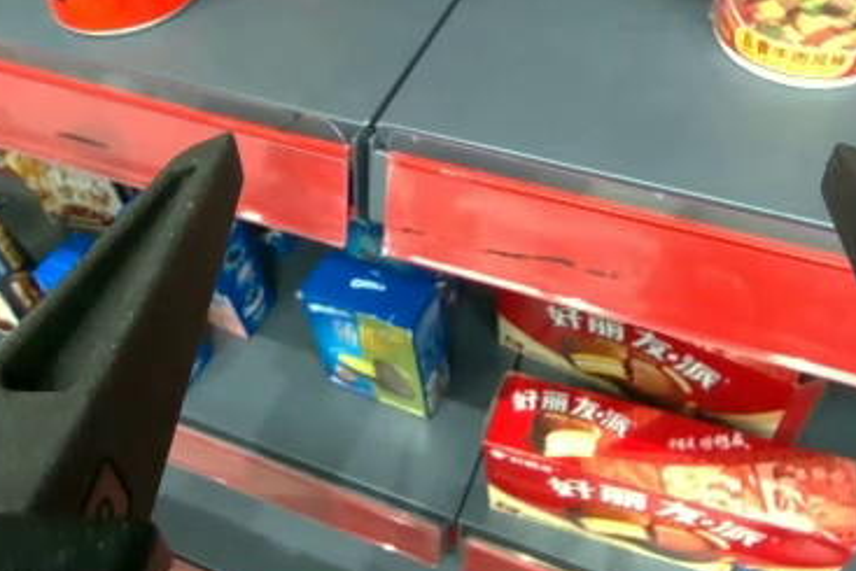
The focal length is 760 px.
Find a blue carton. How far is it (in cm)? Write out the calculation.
Position in the image: (383, 339)
Edges: (301, 303), (450, 353)
Span in pixels = sqrt((450 - 301)**2 + (353 - 303)**2) = 157 px
Actual span ~ 13.4 cm
Distance from the camera = focal length * actual span / span in pixels = 760 * 13.4 / 157 = 64.9 cm
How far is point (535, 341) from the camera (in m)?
0.684
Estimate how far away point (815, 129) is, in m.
0.274
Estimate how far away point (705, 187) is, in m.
0.256
